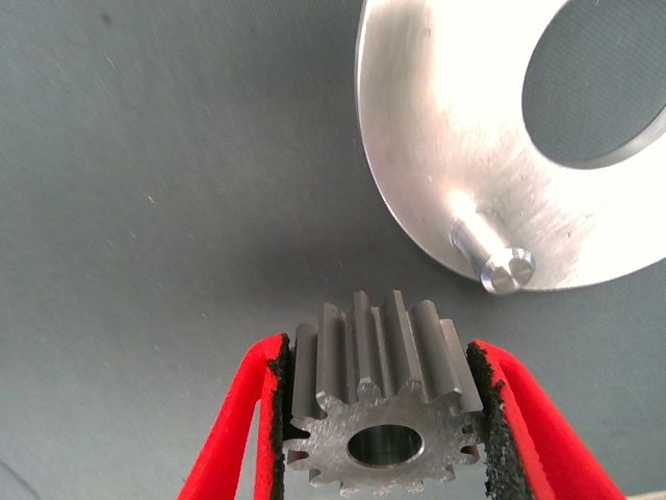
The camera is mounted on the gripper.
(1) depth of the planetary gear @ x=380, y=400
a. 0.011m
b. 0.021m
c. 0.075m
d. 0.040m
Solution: c. 0.075m
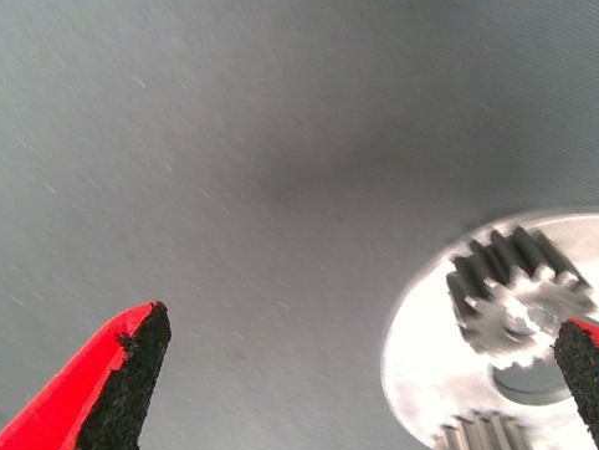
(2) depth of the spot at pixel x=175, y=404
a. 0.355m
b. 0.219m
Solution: b. 0.219m
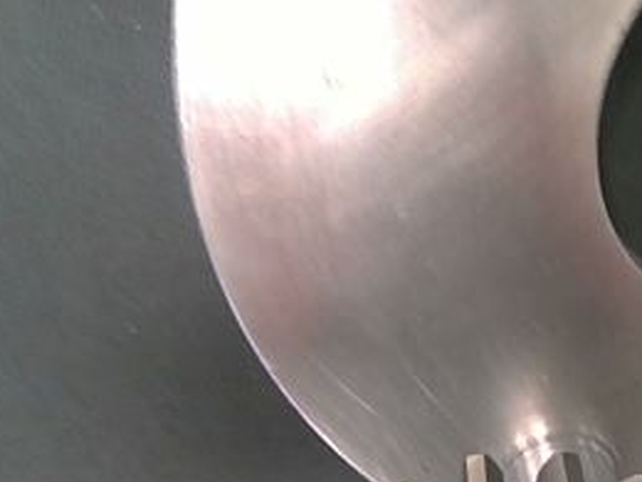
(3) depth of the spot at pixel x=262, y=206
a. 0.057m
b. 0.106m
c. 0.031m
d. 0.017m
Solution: b. 0.106m
